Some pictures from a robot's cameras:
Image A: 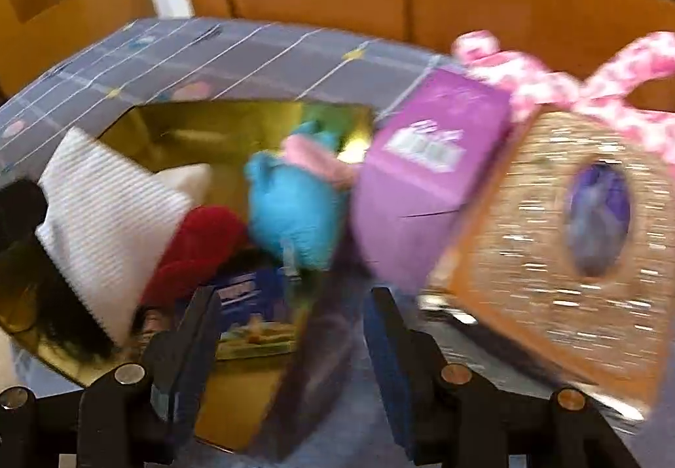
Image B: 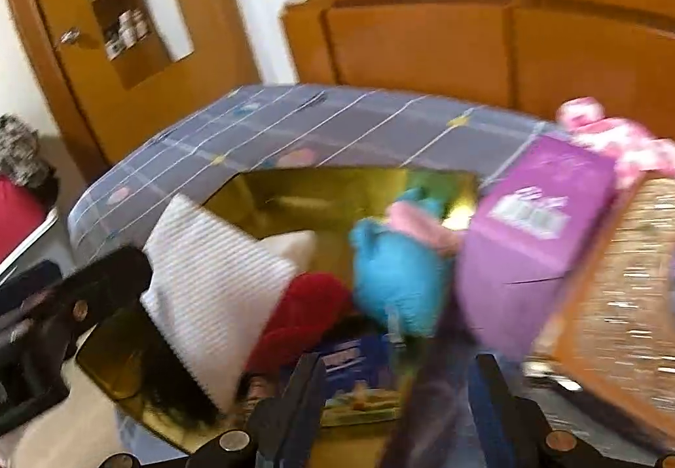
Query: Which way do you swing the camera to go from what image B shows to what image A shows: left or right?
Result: Right
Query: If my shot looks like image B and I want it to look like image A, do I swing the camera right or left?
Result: Right
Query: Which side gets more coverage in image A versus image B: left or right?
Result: Right
